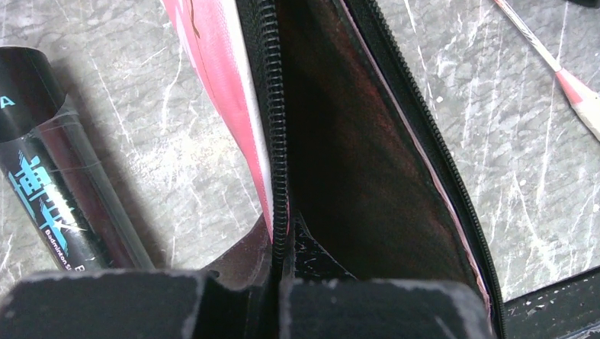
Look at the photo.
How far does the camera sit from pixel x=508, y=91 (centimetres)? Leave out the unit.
37.0
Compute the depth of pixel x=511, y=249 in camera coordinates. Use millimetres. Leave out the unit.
385
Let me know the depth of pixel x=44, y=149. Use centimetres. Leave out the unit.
25.3
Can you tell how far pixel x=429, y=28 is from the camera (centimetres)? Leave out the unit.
35.2
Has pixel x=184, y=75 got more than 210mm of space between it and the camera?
yes
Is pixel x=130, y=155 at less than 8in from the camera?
no
